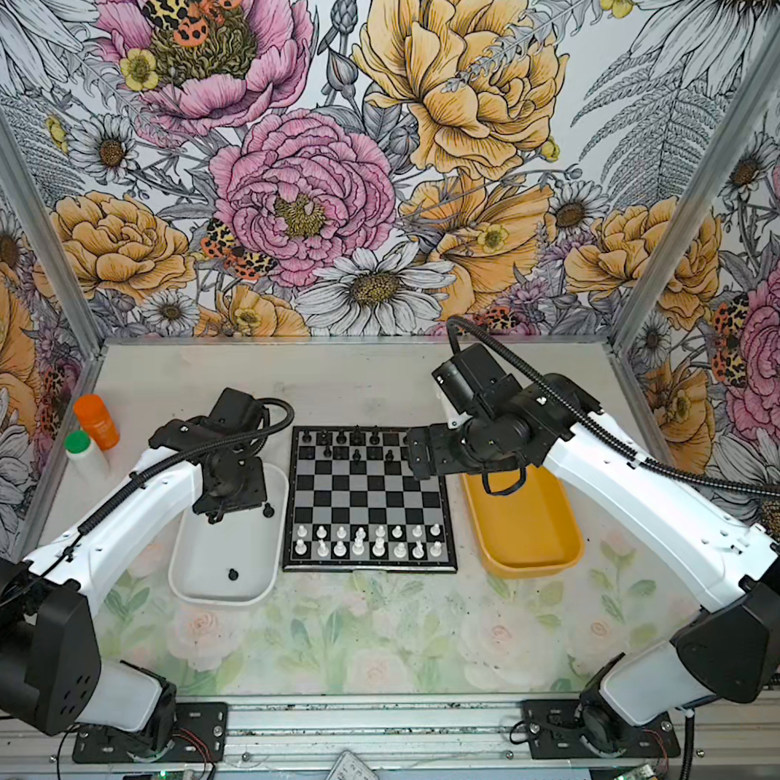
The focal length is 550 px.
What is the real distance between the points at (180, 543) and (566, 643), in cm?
60.8
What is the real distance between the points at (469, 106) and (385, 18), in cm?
18.7
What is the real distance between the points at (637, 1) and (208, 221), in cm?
76.7
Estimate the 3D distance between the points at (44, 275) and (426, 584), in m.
0.921
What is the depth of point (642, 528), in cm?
48.2
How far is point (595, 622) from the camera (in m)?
0.849
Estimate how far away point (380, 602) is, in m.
0.872
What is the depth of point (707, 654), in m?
0.461
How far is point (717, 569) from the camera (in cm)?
43.3
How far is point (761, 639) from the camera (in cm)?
40.9
